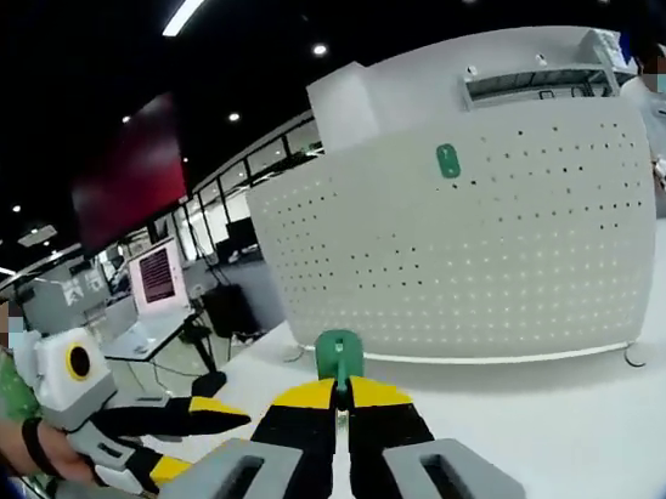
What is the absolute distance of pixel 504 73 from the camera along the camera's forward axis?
4.389 ft

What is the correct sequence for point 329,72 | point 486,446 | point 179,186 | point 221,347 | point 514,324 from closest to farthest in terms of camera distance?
point 486,446 < point 514,324 < point 179,186 < point 221,347 < point 329,72

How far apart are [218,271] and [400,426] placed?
2987 mm

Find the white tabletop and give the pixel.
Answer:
[581, 420]

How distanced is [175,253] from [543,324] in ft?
2.979

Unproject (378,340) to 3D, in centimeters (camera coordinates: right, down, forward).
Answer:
(8.2, 16.5, 43.9)

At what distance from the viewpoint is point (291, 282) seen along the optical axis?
51.5 centimetres

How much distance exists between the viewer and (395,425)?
67mm

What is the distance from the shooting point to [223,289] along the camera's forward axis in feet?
8.329

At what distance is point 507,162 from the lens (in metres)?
0.247

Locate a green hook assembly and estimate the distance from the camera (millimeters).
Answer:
[340, 352], 123 millimeters

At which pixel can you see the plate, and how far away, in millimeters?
[473,250], 305 millimeters

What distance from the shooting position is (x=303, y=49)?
231.4 cm

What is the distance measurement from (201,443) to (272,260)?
15.46 inches

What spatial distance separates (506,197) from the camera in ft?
0.857

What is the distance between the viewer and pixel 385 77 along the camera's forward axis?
7.851 ft

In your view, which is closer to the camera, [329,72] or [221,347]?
[221,347]

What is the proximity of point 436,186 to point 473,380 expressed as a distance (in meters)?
0.292

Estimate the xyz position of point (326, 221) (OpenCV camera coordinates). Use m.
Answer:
(-0.011, -0.046, 0.421)

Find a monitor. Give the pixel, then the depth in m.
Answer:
[158, 277], 0.714 m

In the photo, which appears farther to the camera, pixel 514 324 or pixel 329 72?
pixel 329 72
